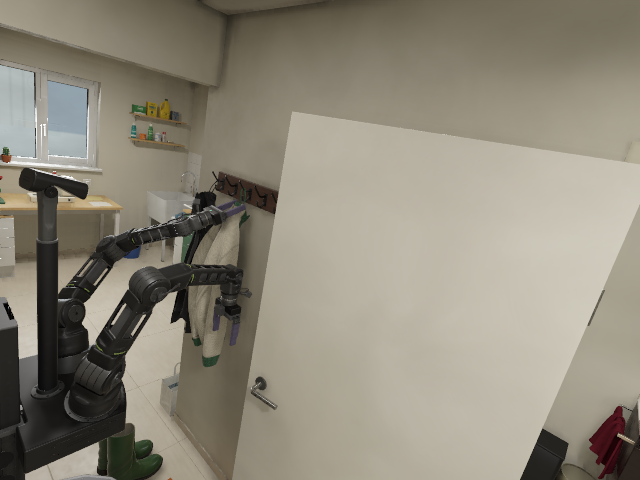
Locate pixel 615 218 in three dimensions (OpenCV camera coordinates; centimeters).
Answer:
(60.2, -4.4, 71.4)

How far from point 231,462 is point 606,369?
2.30 meters

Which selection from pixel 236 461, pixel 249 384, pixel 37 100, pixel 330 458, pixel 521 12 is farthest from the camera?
pixel 37 100

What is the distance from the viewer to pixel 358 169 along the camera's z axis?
100.6 centimetres

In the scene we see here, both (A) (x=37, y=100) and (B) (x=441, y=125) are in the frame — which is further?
(A) (x=37, y=100)

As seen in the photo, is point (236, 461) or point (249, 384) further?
point (236, 461)

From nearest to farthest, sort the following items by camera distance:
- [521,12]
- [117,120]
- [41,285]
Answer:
[521,12] < [41,285] < [117,120]

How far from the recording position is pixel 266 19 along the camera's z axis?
1493mm

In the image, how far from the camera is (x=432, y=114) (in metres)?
1.05

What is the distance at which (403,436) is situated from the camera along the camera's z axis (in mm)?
1031

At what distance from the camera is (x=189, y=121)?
5.07 m

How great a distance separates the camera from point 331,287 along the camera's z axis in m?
1.10

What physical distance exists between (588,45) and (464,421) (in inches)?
37.89

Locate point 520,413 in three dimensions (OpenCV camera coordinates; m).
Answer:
(0.488, 0.422, 0.853)

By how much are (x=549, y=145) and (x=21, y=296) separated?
14.160 ft

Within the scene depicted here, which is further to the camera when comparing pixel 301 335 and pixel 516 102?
pixel 301 335

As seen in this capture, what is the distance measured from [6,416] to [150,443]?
1288 mm

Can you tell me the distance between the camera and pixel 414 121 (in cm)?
109.0

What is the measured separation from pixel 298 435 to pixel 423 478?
44.7 centimetres

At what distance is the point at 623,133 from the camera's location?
774 mm

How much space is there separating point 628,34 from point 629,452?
2.07 meters

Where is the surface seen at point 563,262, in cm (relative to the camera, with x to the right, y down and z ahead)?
(53.5, 4.9, 77.0)

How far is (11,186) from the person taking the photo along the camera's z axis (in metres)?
3.85
